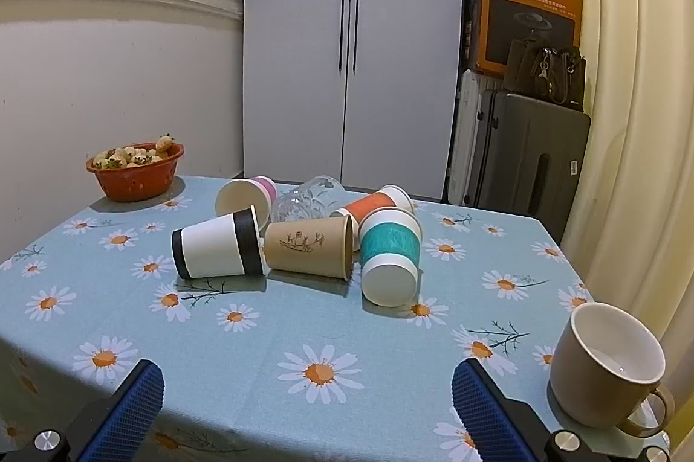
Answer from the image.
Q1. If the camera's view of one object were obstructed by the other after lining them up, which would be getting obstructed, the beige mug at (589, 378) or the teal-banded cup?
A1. the teal-banded cup

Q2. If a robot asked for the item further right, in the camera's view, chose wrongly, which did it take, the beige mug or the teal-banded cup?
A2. the teal-banded cup

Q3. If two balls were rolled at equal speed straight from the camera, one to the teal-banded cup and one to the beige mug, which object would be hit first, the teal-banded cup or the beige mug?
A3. the beige mug

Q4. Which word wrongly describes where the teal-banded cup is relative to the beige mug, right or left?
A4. right

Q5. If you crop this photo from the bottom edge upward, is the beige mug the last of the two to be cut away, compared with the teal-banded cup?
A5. no

